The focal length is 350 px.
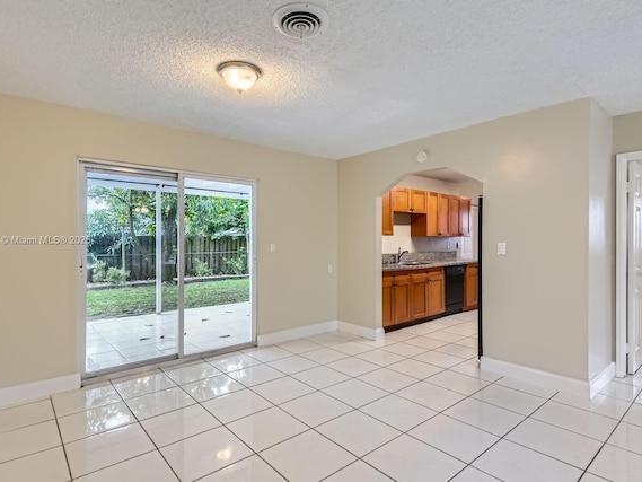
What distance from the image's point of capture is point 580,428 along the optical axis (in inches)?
103

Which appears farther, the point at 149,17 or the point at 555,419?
the point at 555,419

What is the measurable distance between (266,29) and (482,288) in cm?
318

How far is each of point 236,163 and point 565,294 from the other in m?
3.72

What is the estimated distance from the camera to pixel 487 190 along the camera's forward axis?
3766 millimetres

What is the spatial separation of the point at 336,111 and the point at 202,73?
51.4 inches

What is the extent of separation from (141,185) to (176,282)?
3.76 feet

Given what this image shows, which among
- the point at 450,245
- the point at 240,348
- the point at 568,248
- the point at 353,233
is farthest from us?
the point at 450,245

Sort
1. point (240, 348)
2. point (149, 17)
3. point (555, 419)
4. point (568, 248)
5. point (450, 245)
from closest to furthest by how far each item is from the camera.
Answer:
point (149, 17), point (555, 419), point (568, 248), point (240, 348), point (450, 245)

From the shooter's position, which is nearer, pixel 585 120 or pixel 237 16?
pixel 237 16

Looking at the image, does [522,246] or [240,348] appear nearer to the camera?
[522,246]

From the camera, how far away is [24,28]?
2.00 meters

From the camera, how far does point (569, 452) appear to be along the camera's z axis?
232 cm

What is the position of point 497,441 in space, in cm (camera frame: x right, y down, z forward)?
(118, 135, 242)

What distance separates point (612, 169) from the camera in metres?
3.61

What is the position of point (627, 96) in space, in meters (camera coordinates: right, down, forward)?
(2.61, -1.23, 3.12)

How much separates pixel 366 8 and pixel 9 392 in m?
3.91

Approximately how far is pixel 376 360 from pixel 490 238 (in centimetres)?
181

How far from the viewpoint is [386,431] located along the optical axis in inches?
99.9

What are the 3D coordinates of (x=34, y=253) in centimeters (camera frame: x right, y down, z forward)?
(-253, 11, 304)

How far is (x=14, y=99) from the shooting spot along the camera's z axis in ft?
9.63

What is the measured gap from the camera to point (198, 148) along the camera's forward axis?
4.04m

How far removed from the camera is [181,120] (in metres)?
3.59
